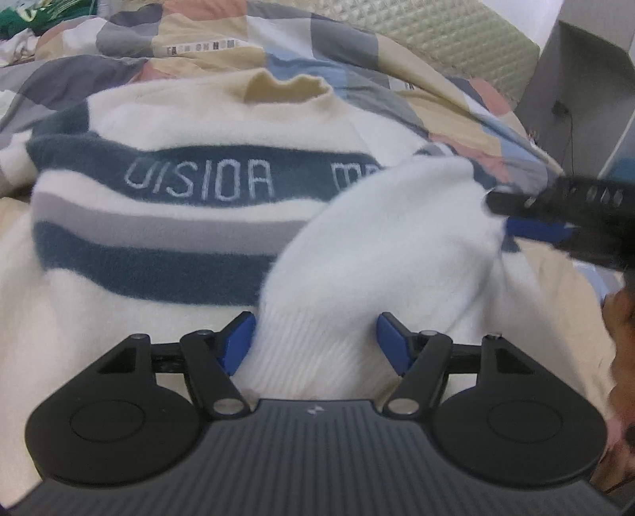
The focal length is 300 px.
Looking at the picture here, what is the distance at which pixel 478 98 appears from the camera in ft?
2.645

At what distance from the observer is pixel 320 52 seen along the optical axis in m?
0.610

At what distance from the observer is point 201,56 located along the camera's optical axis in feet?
1.558

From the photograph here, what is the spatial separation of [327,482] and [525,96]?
5.618 ft

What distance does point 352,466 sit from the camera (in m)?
0.043

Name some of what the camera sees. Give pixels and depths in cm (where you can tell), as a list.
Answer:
- patchwork quilt (357,52): 59.1 cm
- cream sweater (166,237): 16.7 cm
- grey cabinet (587,87)
- cream padded headboard (456,35): 87.4 cm

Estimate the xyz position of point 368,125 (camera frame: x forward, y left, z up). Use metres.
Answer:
(0.394, -0.072, 0.176)

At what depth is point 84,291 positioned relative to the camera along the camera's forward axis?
0.389ft

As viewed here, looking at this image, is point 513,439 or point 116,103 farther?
point 116,103

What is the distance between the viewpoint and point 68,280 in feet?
0.376

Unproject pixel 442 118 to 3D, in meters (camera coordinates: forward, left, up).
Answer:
(0.602, -0.291, 0.305)

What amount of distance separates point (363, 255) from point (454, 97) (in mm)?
669

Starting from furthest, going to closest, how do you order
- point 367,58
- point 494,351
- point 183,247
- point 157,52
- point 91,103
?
point 367,58, point 157,52, point 91,103, point 183,247, point 494,351

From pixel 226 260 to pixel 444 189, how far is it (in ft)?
0.703

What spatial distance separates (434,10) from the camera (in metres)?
0.802

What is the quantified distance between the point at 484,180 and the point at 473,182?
0.075 ft

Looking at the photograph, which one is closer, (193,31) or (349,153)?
(349,153)

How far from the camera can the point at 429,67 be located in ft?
2.007
